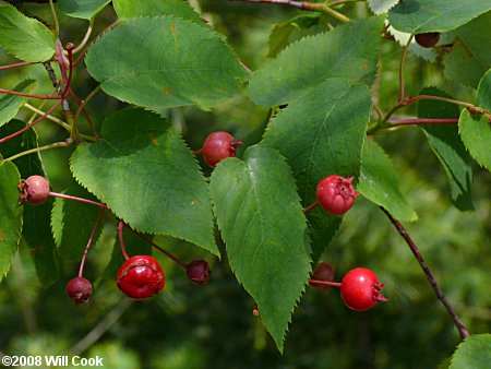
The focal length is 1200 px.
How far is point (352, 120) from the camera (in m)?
0.271
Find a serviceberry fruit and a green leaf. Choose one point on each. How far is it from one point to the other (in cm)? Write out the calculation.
Serviceberry fruit: pixel (141, 277), depth ≈ 27.9 cm
Green leaf: pixel (264, 231), depth ≈ 26.7 cm
Offset in the image plane ≈ 3.1 cm
Depth offset = 27.9 − 26.7 = 1.2 cm
Distance = √(offset in the image plane² + depth offset²) = √(3.1² + 1.2²) = 3.3 cm
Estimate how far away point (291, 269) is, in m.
0.266
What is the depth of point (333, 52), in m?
0.284
